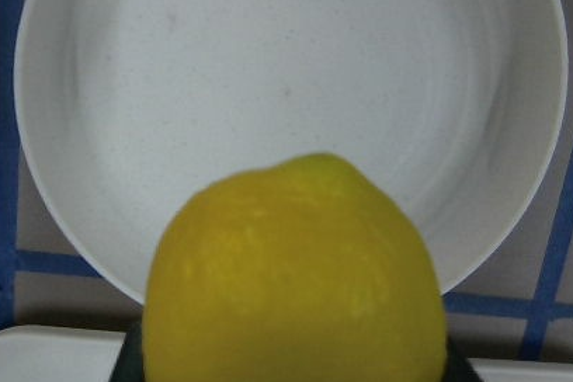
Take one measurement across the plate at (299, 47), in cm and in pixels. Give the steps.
Actual size ≈ 19.3 cm
Edge pixels: (16, 58), (565, 38)
Apparent size = √((565 − 16)² + (58 − 38)²) = 549 px
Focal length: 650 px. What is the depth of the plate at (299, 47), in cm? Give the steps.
Depth = focal length × actual size ÷ apparent size = 650 × 19.3 ÷ 549 = 22.9 cm
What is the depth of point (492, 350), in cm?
29.9
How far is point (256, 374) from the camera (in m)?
0.120
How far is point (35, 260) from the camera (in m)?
0.280
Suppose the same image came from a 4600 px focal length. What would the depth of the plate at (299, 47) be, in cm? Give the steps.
Depth = focal length × actual size ÷ apparent size = 4600 × 19.3 ÷ 549 = 161.7 cm
